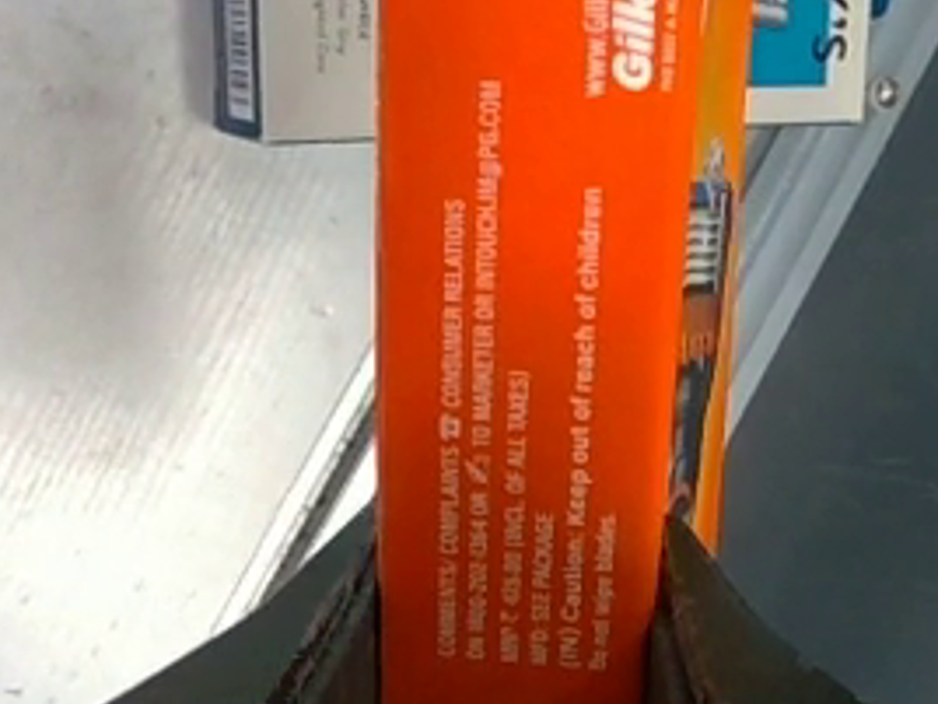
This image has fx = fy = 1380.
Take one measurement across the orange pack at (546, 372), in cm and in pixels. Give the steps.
Real size ≈ 2.4 cm
Opposite edges: (379, 364), (672, 379)
Size in pixels = √((672 - 379)² + (379 - 364)²) = 293 px
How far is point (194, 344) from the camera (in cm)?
36.1
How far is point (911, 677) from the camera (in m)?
0.539
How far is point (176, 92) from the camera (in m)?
0.345
